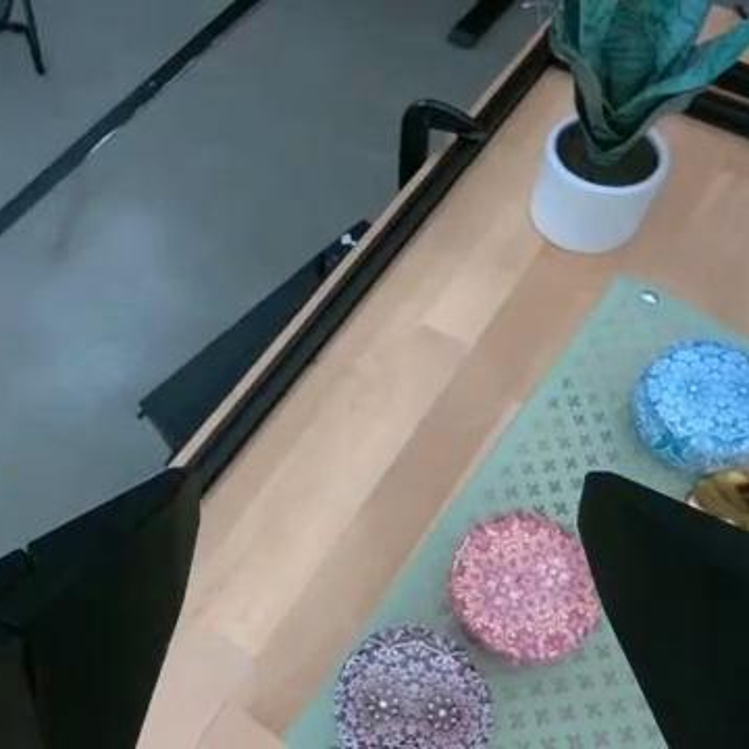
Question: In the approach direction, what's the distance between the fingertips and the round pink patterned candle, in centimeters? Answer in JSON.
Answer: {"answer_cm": 14.0}

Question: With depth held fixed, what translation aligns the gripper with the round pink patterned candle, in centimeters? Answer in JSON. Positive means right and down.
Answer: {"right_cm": 7.4, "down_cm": 13.0}

